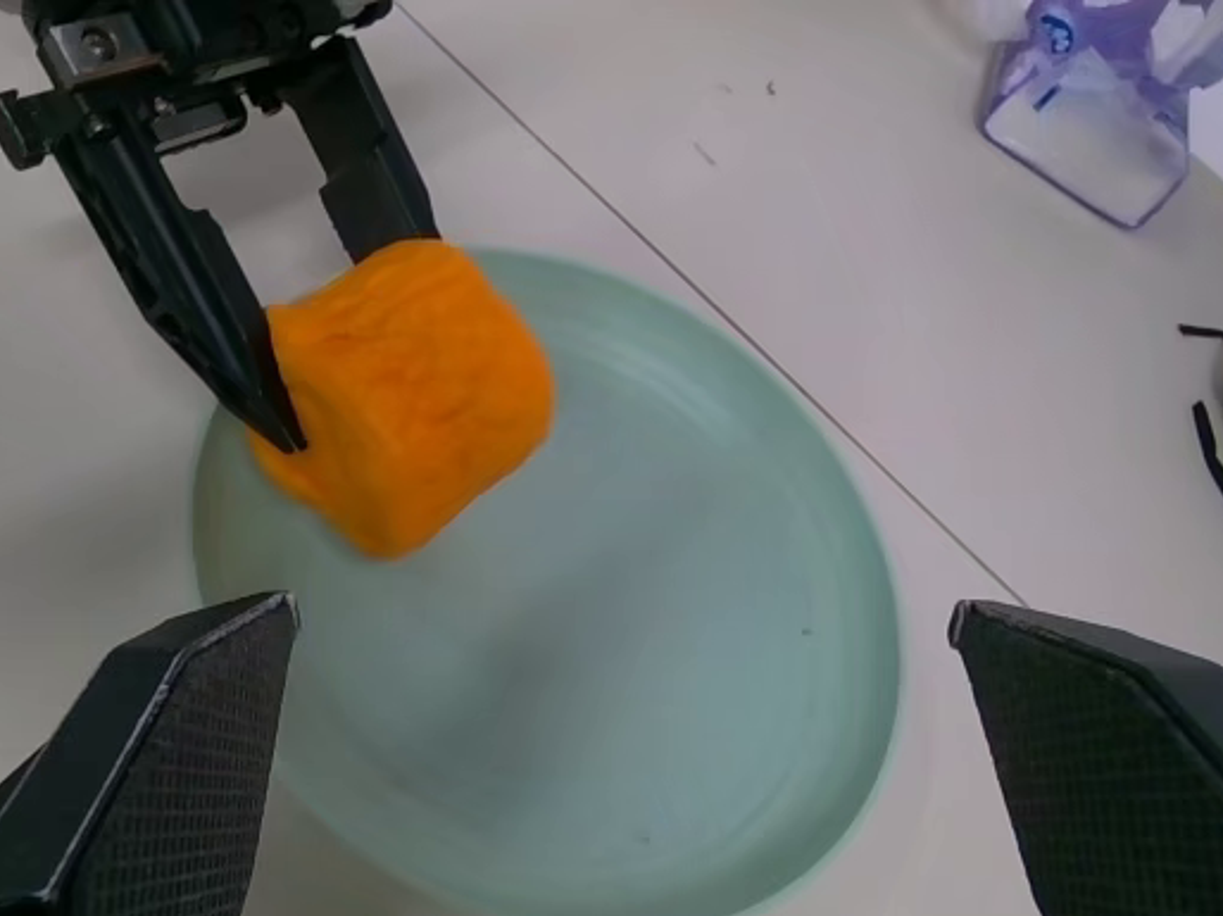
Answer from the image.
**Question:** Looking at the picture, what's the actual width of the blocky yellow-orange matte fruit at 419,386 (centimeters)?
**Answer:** 6.9 cm

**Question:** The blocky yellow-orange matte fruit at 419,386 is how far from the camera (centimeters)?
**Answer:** 20.0 cm

